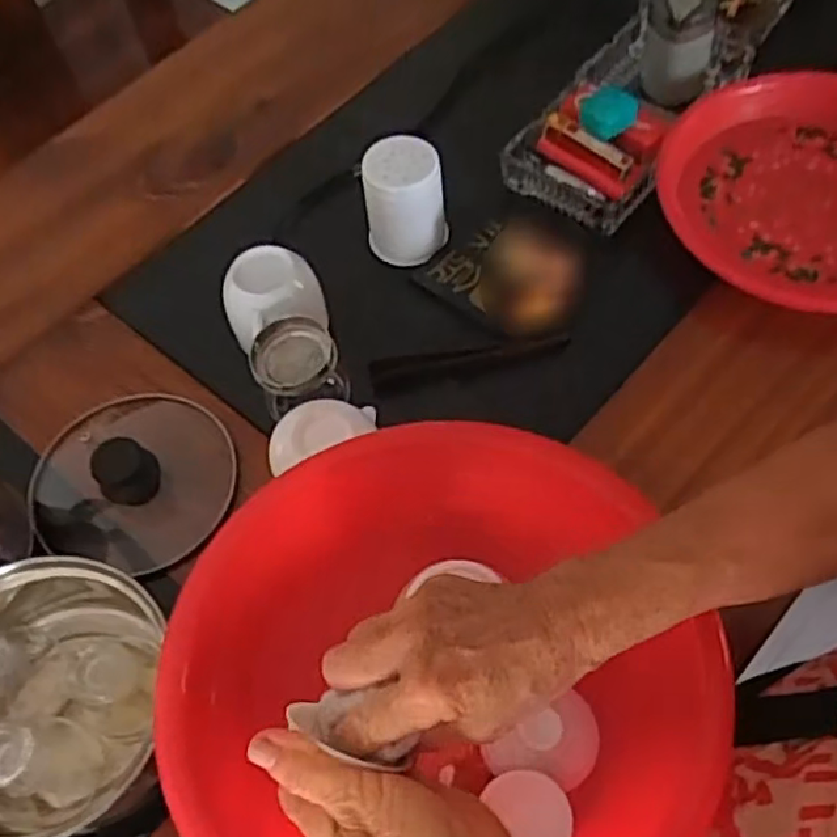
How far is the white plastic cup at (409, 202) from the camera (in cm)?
67.9
